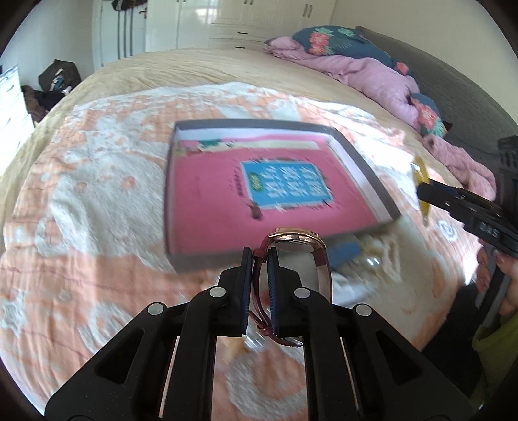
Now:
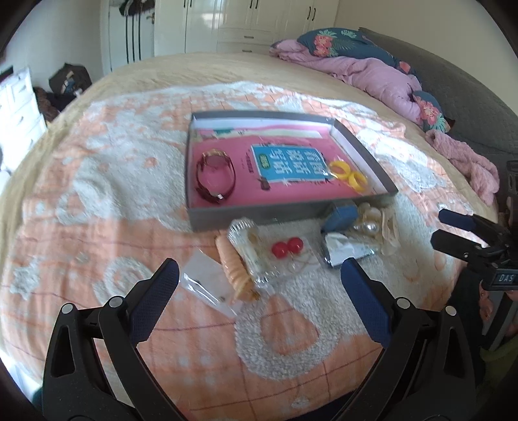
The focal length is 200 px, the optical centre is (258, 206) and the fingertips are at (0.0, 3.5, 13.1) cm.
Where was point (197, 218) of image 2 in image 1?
[178, 256]
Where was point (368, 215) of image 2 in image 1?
[370, 249]
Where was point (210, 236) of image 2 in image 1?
[195, 279]
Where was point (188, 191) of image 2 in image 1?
[168, 222]
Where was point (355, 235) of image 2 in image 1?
[355, 273]
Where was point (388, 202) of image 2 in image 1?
[389, 227]
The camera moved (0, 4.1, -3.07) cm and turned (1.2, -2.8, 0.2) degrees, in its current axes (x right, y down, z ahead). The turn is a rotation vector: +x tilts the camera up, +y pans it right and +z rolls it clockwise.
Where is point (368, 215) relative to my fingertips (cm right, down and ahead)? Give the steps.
In image 1: (370, 249)
Lens distortion: too large to triangulate
Depth ≈ 22.5 cm
Right of the camera ≈ 13.8 cm
Down from the camera ≈ 1.1 cm
From the fingertips = (right, down, depth) - fingertips = (13.8, 1.1, 22.5) - (0.0, 3.5, 13.1) = (13.8, -2.4, 9.4) cm
Between the fingers? no
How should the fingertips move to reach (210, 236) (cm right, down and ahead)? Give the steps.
In image 1: (195, 279)
Lens distortion: too large to triangulate
Depth ≈ 20.6 cm
Right of the camera ≈ -5.1 cm
Down from the camera ≈ 3.1 cm
From the fingertips = (right, down, depth) - fingertips = (-5.1, 3.1, 20.6) - (0.0, 3.5, 13.1) = (-5.1, -0.4, 7.5) cm
Between the fingers? no
